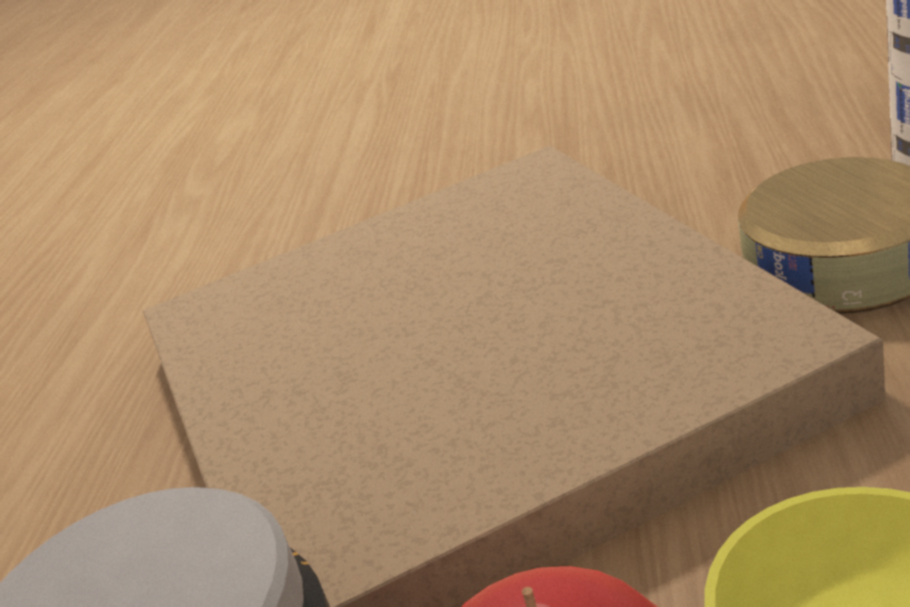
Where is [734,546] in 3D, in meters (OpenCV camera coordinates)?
(0.085, 0.074, 0.327)

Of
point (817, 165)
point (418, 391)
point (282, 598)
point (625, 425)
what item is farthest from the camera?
point (817, 165)

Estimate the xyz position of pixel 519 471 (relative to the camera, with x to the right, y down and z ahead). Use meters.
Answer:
(0.022, 0.058, 0.370)

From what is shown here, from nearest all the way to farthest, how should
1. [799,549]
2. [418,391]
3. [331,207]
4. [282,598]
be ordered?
[282,598] → [799,549] → [418,391] → [331,207]

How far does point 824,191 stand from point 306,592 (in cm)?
31.9

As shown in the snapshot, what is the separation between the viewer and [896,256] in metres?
0.433

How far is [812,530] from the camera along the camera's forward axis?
1.102ft

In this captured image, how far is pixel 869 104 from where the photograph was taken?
2.017ft

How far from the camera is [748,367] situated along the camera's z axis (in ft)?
1.276

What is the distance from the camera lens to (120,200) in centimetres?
77.1

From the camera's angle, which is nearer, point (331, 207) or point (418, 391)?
point (418, 391)

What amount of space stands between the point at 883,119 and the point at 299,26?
640 mm

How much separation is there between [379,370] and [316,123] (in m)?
0.407

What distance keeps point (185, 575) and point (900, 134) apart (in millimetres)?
414

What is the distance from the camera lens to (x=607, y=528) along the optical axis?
0.369m

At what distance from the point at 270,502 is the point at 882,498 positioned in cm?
20.7

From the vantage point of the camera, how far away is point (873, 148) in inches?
22.41

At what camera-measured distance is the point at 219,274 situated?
24.72 inches

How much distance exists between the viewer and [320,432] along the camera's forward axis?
418 mm

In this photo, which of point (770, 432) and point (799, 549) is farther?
point (770, 432)

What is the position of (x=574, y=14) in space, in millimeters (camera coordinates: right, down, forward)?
(99, -238, 889)

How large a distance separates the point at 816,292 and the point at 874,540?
14.0cm

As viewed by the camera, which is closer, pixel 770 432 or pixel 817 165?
pixel 770 432
